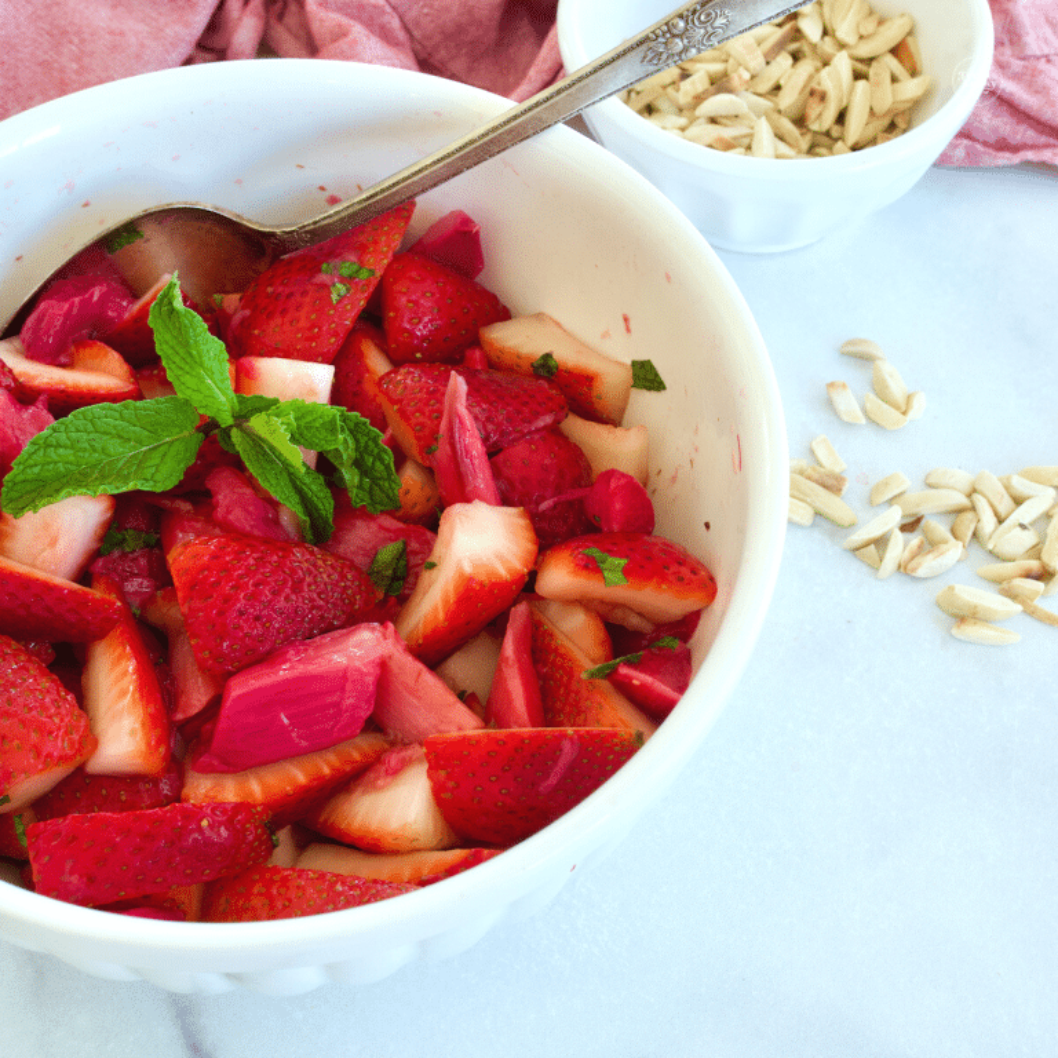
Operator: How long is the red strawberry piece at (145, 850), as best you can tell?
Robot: The span of the red strawberry piece at (145, 850) along its longest direction is 3.8 centimeters.
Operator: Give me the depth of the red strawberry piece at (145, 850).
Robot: The distance between the lens and the red strawberry piece at (145, 850) is 25.1 centimeters.
